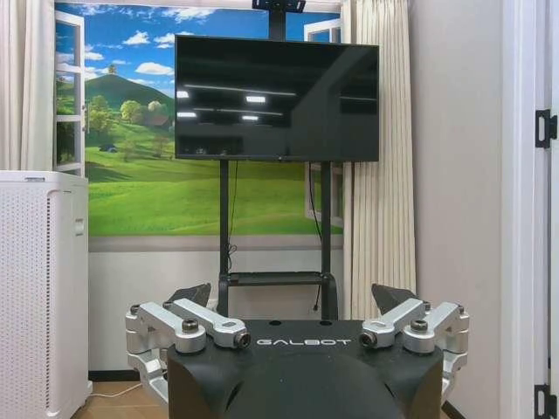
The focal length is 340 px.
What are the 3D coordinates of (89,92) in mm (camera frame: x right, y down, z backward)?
(-975, -633, -1784)

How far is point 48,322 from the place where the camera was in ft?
4.200

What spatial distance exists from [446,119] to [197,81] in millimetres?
1133

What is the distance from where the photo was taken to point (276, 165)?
1846 mm

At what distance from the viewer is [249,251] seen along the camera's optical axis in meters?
1.851

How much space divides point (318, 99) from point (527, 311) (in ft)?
3.859

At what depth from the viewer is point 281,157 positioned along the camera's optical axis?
1.605 meters

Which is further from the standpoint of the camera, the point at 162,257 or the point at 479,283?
the point at 162,257

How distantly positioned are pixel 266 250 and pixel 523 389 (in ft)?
3.927

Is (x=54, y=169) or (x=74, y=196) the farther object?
(x=54, y=169)

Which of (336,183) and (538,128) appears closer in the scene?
(538,128)

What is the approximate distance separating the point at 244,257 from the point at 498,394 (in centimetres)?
122.7

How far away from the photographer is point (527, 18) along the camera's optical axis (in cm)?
111.4

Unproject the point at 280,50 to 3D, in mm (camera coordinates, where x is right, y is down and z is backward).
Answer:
(25, -756, -1588)

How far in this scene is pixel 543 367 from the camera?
114.9 centimetres

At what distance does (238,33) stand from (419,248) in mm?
1493

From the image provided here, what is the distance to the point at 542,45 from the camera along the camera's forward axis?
3.664 ft

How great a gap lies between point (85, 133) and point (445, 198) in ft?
5.955

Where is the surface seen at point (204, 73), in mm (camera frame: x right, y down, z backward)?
(-321, -632, -1554)

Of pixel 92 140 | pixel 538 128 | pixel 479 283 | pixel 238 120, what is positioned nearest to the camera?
pixel 538 128

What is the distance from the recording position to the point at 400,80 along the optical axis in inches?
69.01

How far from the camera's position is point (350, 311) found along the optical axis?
1748 millimetres

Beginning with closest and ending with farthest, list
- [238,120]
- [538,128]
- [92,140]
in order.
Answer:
[538,128] → [238,120] → [92,140]
